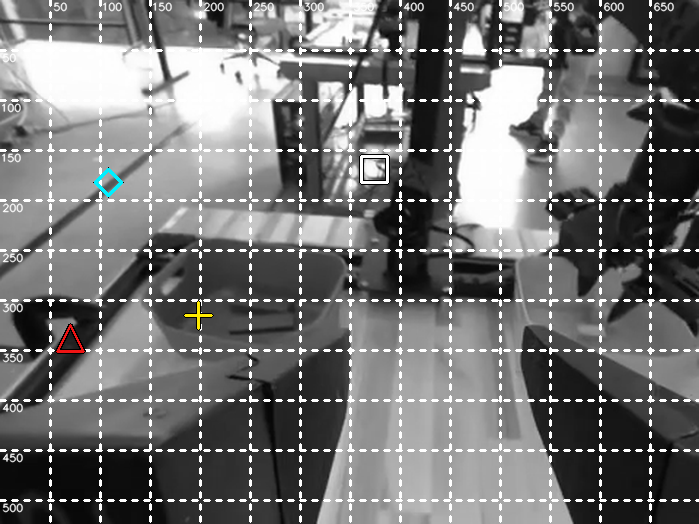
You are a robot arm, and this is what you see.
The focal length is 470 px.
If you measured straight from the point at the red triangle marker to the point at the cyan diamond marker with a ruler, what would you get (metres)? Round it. Roughly 2.6 meters.
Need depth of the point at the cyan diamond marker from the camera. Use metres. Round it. It's 2.9 meters away.
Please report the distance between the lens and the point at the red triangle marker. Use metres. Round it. 0.6 meters from the camera.
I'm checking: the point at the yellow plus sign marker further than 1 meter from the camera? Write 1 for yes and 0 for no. 0
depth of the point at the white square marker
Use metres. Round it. Roughly 2.6 meters.
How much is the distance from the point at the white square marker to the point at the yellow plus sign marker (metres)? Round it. Approximately 2.1 meters.
